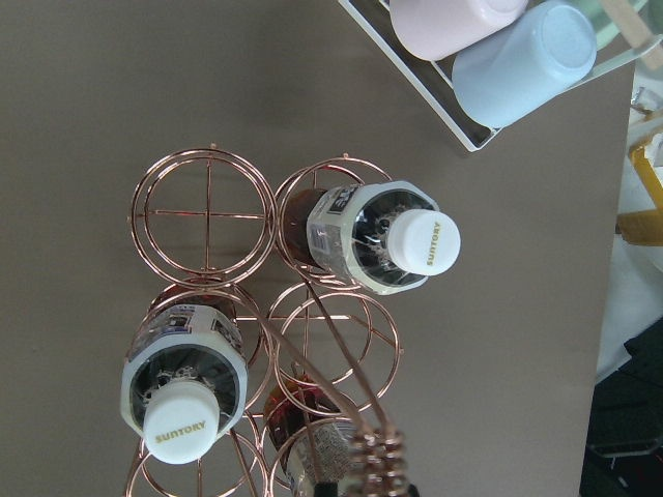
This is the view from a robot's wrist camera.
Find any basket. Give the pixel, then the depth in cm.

(209,215), 43.9 centimeters

